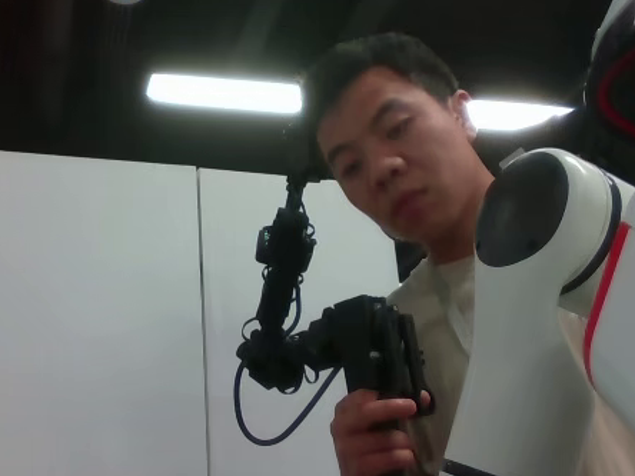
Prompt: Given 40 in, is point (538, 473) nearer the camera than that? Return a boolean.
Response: True

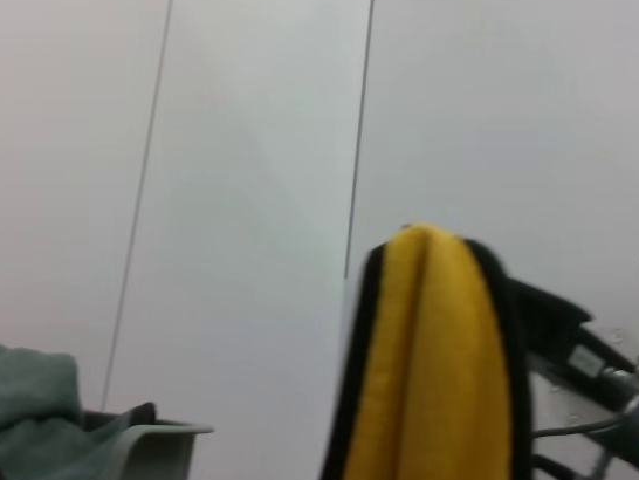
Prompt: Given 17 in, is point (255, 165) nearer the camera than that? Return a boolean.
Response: False

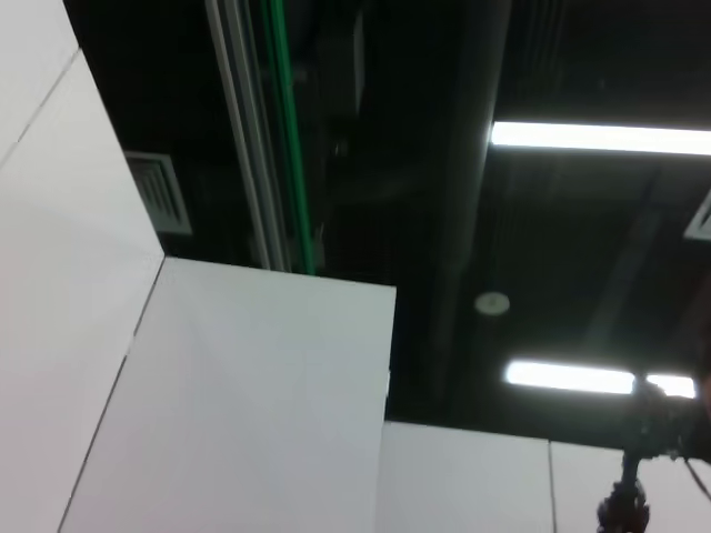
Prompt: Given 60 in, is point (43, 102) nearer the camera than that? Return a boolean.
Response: True

